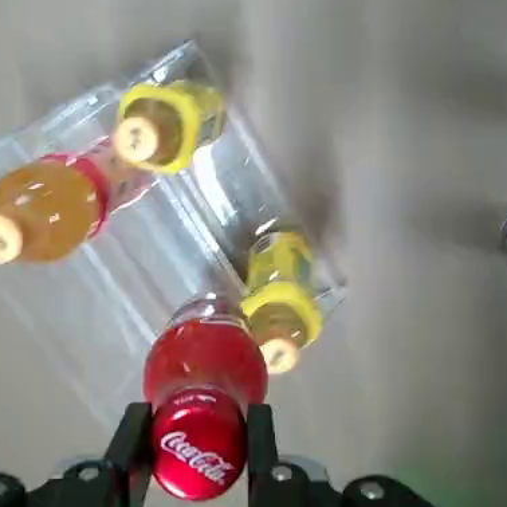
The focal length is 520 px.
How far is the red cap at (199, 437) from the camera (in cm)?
13.7
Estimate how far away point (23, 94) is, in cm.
55.7
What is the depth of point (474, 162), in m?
0.52
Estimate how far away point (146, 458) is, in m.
0.14
